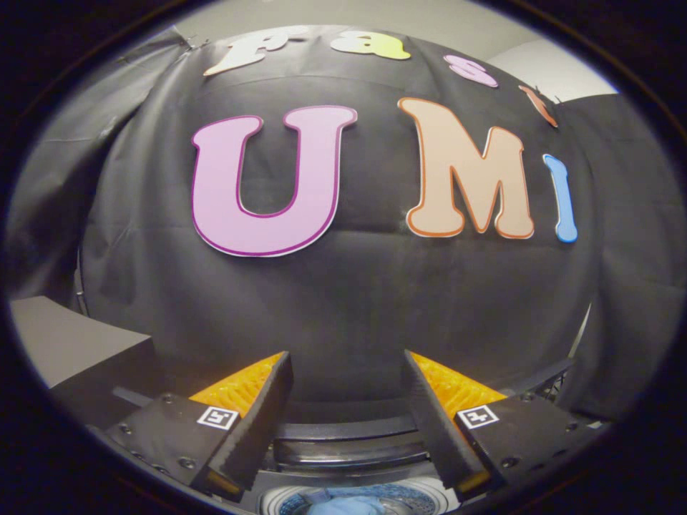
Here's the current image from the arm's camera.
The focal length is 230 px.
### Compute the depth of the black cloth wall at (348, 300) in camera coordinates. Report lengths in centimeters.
30.0 centimeters

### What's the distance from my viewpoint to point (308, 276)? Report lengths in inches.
11.6 inches

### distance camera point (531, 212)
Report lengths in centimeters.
32.7 centimeters

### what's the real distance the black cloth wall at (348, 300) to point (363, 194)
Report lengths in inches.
6.3 inches

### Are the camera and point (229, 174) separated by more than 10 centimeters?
Yes

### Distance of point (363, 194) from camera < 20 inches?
Yes

